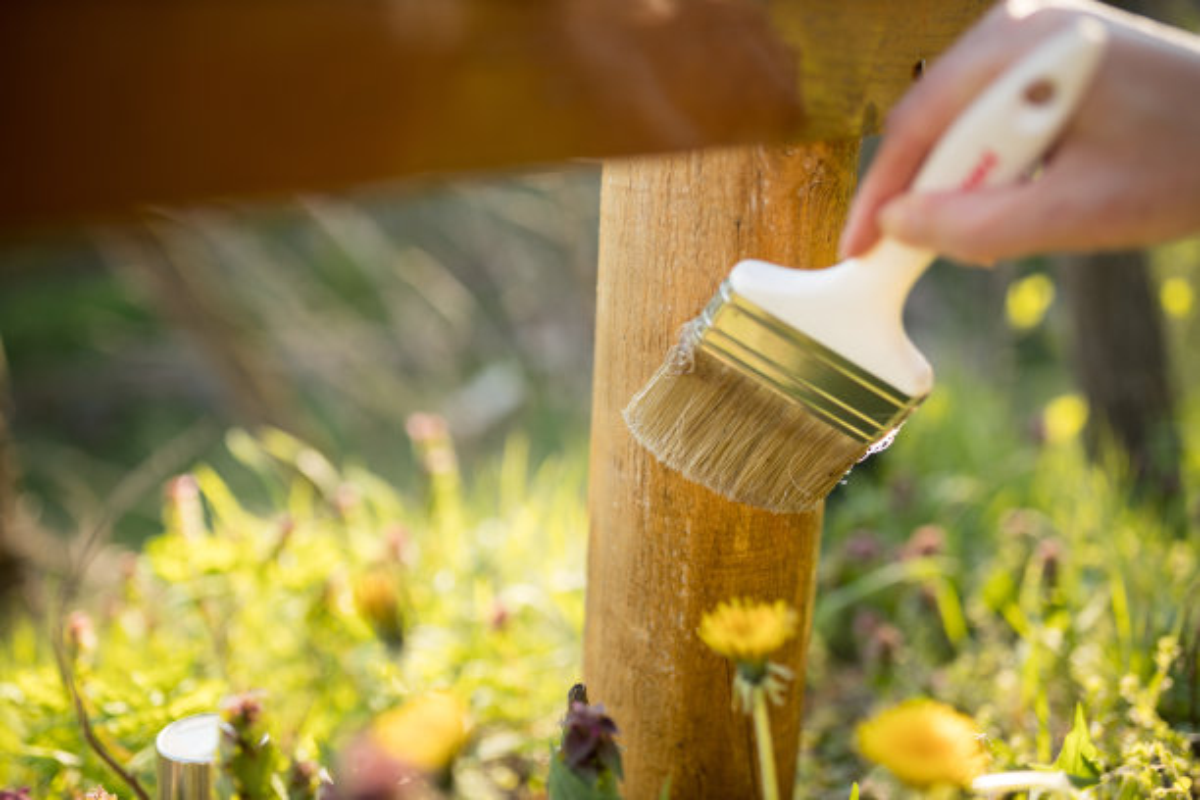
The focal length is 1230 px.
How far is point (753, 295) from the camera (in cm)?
36.3
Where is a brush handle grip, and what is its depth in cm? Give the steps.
Pixel: (950, 165)
Edge pixels: (816, 338), (1099, 24)
Apparent size = sqrt((1099 - 816)^2 + (338 - 24)^2) = 423 px
Actual size ≈ 12.2 cm
Distance from the camera = focal length * actual size / apparent size = 1230 * 12.2 / 423 = 35.5 cm
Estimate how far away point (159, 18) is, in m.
0.260
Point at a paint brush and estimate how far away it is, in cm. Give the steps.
Pixel: (840, 318)
Edge pixels: (691, 479), (1102, 28)
Apparent size = sqrt((1102 - 691)^2 + (479 - 28)^2) = 610 px
Actual size ≈ 18.4 cm
Distance from the camera = focal length * actual size / apparent size = 1230 * 18.4 / 610 = 37.1 cm
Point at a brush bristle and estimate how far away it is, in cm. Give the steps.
Pixel: (738, 434)
Edge pixels: (642, 391), (840, 479)
Apparent size = sqrt((840 - 642)^2 + (479 - 391)^2) = 217 px
Actual size ≈ 6.9 cm
Distance from the camera = focal length * actual size / apparent size = 1230 * 6.9 / 217 = 39.1 cm
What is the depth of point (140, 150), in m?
0.265
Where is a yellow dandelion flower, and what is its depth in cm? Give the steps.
Pixel: (924, 744)
Edge pixels: (857, 730), (985, 757)
Apparent size = sqrt((985 - 857)^2 + (757 - 730)^2) = 131 px
Actual size ≈ 4.2 cm
Distance from the camera = focal length * actual size / apparent size = 1230 * 4.2 / 131 = 39.4 cm
